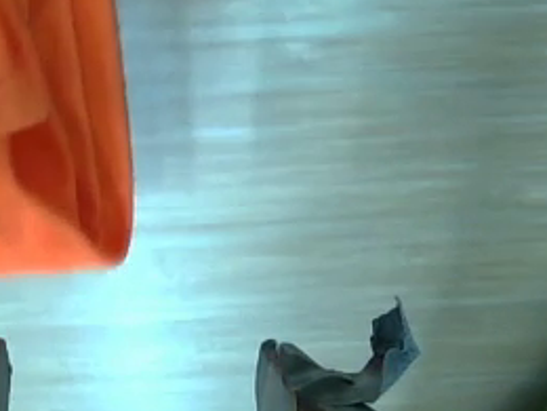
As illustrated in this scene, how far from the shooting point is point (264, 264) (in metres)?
0.20

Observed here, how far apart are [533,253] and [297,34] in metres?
0.09

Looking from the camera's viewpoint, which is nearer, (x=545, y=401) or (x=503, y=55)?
(x=503, y=55)

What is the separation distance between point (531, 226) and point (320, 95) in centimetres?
6.5

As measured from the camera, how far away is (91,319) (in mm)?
203

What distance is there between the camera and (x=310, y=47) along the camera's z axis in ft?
0.54

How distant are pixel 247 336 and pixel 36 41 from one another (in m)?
0.10

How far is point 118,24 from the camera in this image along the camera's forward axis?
0.505 ft

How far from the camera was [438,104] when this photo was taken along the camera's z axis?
0.580 feet

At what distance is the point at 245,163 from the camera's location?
7.06 inches

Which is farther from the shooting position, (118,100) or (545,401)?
(545,401)

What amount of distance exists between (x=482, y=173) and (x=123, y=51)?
84mm

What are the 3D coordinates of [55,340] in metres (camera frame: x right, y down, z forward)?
(-0.056, 0.035, 0.207)

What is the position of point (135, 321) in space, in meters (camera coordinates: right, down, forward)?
(-0.035, 0.029, 0.206)

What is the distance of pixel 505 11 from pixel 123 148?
0.08 metres

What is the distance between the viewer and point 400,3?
161mm

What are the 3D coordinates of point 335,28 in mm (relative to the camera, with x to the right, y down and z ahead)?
(11, -33, 162)

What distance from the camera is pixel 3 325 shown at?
201 mm

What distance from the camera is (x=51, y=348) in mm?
208

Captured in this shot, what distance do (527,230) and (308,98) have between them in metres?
0.07
